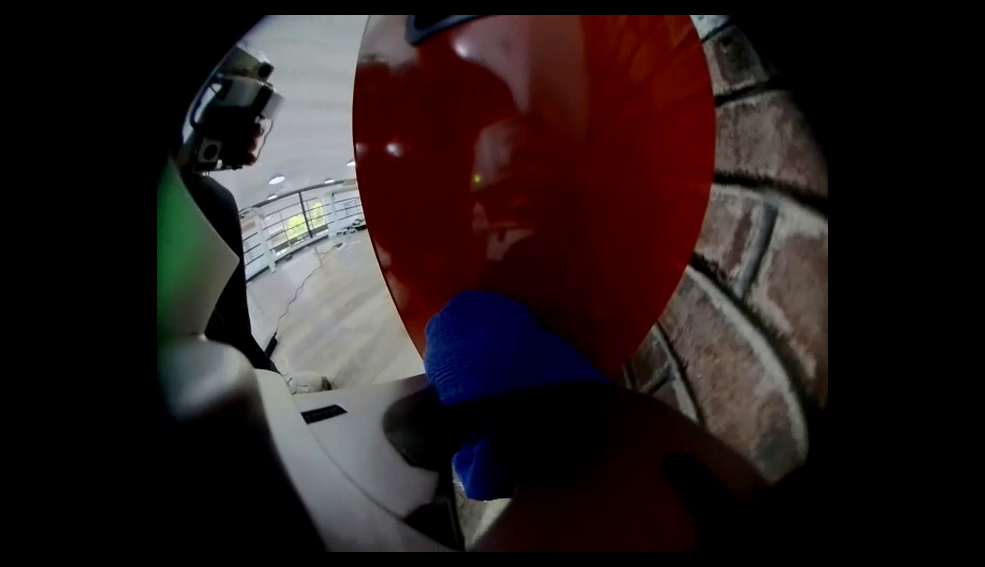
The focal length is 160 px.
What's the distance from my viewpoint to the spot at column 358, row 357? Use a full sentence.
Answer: From the look of it, the spot at column 358, row 357 is 312mm from the camera.
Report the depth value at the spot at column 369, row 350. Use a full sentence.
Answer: Along the camera's viewing axis, the spot at column 369, row 350 is 336mm out.
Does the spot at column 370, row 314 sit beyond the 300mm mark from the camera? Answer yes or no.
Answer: yes
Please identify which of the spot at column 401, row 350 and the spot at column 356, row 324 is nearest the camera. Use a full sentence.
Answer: Between the spot at column 356, row 324 and the spot at column 401, row 350, the nearer to the camera turns out to be the spot at column 401, row 350.
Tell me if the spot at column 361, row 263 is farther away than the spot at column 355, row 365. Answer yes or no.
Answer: yes
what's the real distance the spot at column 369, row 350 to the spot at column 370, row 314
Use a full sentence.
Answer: Between the spot at column 369, row 350 and the spot at column 370, row 314, the distance is 163mm.
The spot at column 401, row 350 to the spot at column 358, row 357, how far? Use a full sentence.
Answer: The estimated distance from the spot at column 358, row 357 to the spot at column 401, row 350 is 123mm.
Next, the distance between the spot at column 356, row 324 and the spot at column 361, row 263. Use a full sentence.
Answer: The spot at column 356, row 324 and the spot at column 361, row 263 are 655mm apart.
